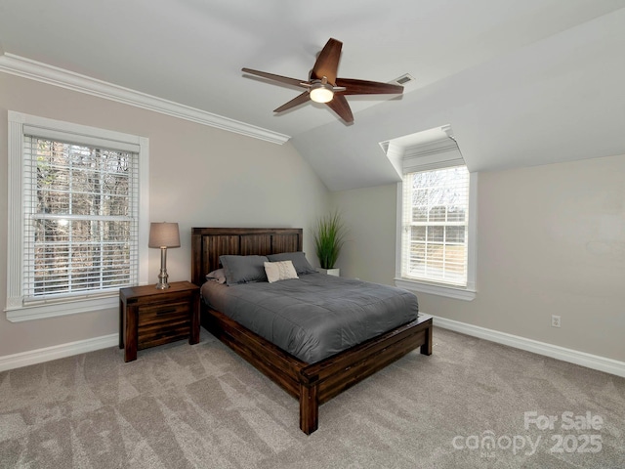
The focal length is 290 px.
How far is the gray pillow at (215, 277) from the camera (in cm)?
367.3
